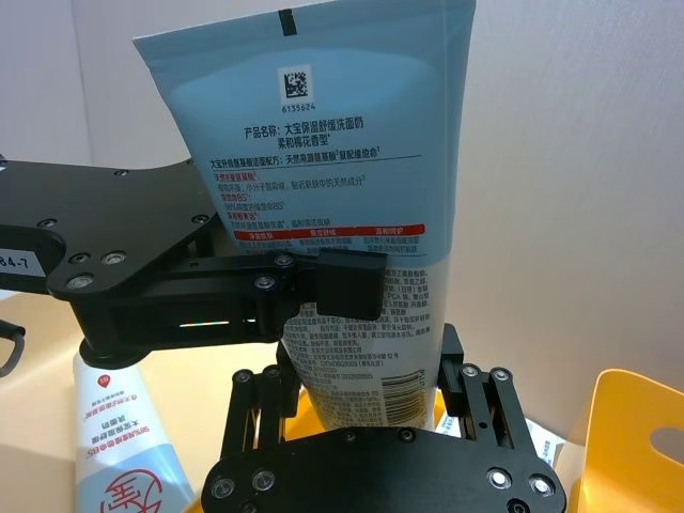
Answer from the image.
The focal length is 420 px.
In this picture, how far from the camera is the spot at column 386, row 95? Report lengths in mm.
Depth: 79 mm.

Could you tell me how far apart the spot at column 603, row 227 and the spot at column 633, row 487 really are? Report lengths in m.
0.228 m

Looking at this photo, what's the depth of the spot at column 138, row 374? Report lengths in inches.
Estimated at 14.5 in.

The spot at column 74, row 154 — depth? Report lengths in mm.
Its depth is about 670 mm.

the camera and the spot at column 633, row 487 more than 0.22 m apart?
Yes.

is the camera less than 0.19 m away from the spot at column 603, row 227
No.

